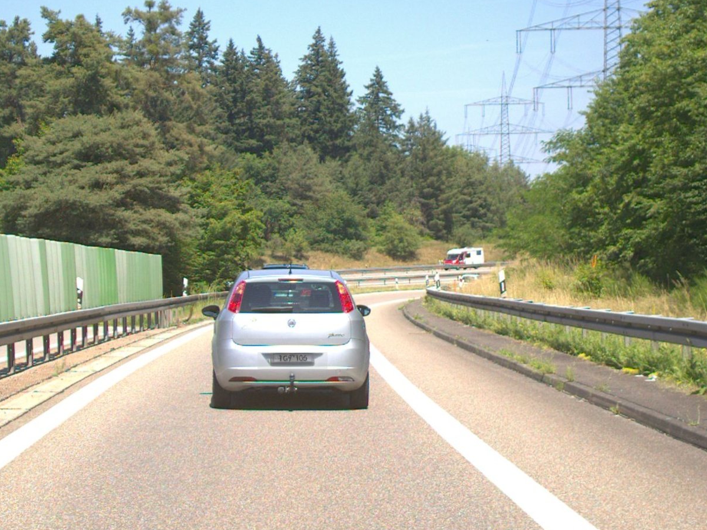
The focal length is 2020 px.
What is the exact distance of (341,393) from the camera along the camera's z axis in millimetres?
20630

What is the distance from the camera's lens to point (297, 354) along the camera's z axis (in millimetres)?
19857

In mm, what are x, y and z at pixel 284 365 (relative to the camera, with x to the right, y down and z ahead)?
(-670, 978, 19681)

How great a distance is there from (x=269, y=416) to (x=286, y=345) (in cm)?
73

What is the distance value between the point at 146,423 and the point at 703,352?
8018mm

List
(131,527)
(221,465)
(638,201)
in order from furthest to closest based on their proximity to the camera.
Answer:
1. (638,201)
2. (221,465)
3. (131,527)

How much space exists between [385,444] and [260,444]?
1.06m

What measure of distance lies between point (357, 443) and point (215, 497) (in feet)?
13.6

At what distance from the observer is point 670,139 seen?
60272 millimetres

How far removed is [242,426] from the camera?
19.0 meters

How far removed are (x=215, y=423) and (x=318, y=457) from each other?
353cm

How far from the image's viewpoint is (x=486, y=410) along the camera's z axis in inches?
841

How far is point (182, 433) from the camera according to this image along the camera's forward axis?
1807cm

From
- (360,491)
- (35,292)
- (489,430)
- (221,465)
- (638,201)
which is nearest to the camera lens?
(360,491)

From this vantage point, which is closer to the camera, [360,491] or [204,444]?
[360,491]

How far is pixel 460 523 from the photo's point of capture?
11.9 meters

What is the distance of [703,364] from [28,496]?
1140cm

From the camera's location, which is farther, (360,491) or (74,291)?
(74,291)

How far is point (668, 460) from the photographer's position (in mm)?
16087

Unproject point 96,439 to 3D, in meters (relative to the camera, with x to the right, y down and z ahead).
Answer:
(-2.21, 1.49, 17.33)

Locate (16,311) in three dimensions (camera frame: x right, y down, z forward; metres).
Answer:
(-4.47, 0.62, 26.65)

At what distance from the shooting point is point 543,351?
108 ft

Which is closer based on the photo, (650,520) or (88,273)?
(650,520)
